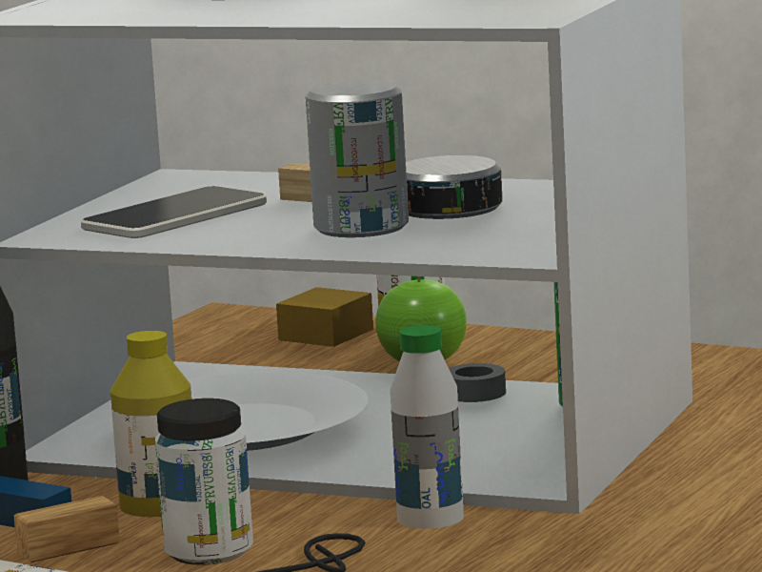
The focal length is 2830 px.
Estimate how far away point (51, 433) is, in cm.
231.1
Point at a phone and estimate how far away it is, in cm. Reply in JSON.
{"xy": [172, 212], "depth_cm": 225.6}
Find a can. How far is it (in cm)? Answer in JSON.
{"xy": [357, 158], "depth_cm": 214.9}
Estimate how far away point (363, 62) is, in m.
4.614
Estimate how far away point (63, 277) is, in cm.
231.8
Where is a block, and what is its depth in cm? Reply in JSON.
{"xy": [67, 528], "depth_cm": 204.1}
